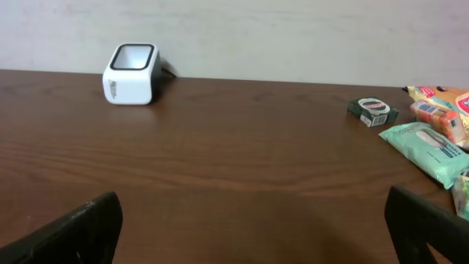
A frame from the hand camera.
<question>L/R offset to the small green box located at [368, 108] from the tips?
[a] right: 214 mm
[b] left: 214 mm</question>
<answer>[a] right: 214 mm</answer>
<question>How far does the hand have to reach forward to get level with the small green box located at [368, 108]?
[a] 361 mm
[b] 573 mm</question>
<answer>[a] 361 mm</answer>
<question>Distance from the end of the fingers to the small teal packet, please.
[a] 554 mm
[b] 255 mm
[c] 376 mm</question>
<answer>[c] 376 mm</answer>
